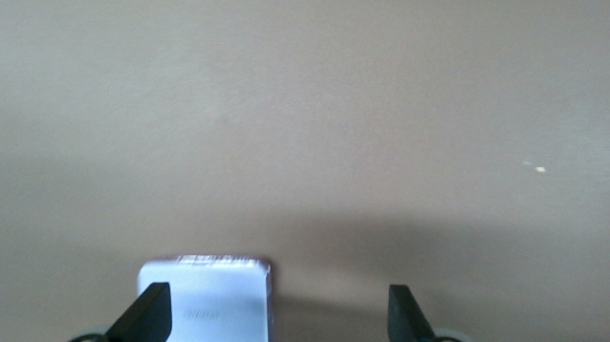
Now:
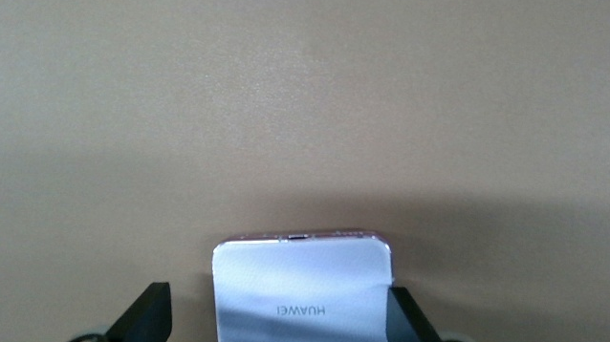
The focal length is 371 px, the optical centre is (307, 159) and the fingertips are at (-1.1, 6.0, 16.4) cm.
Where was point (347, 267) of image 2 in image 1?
[234, 286]
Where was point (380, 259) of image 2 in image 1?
[258, 280]
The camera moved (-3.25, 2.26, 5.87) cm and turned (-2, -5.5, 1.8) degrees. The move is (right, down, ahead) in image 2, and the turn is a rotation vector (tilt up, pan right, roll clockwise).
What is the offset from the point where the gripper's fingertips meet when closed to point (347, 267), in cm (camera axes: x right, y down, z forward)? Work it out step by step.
Same point in image 1: (234, 286)
Lens distortion: small
Corrected for the turn = (234, 286) rotated by (2, 5.5, -1.8) degrees = (275, 272)
Parallax in x = 275 - 347 = -72 px
Pixels from centre = 275 - 307 = -32 px
Depth = (focal length * move right - pixels from centre * move ahead) / parallax = (371 * (-3.25) - (-32) * 5.87) / (-72) = (-1205.75 - (-187.84)) / (-72) = -1017.91 / (-72) = 14.1 cm
Right of the camera = (x - centre x) * depth / focal length = (347 - 307) * 14.1 / 371 = 1.5 cm
Down from the camera = (y - centre y) * depth / focal length = (267 - 159) * 14.1 / 371 = 4.1 cm
Offset = (right, down, depth) - fingertips = (1.5, 4.1, 14.1) - (-1.1, 6.0, 16.4) = (2.6, -1.9, -2.3) cm
Between the fingers? no
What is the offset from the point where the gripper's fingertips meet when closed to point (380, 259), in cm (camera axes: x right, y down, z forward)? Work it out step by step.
Same point in image 1: (258, 280)
Lens distortion: small
Corrected for the turn = (258, 280) rotated by (2, 5.5, -1.8) degrees = (298, 266)
Parallax in x = 298 - 380 = -82 px
Pixels from centre = 298 - 307 = -9 px
Depth = (focal length * move right - pixels from centre * move ahead) / parallax = (371 * (-3.25) - (-9) * 5.87) / (-82) = (-1205.75 - (-52.83)) / (-82) = -1152.92 / (-82) = 14.1 cm
Right of the camera = (x - centre x) * depth / focal length = (380 - 307) * 14.1 / 371 = 2.8 cm
Down from the camera = (y - centre y) * depth / focal length = (259 - 159) * 14.1 / 371 = 3.8 cm
Offset = (right, down, depth) - fingertips = (2.8, 3.8, 14.1) - (-1.1, 6.0, 16.4) = (3.9, -2.2, -2.3) cm
Between the fingers? no
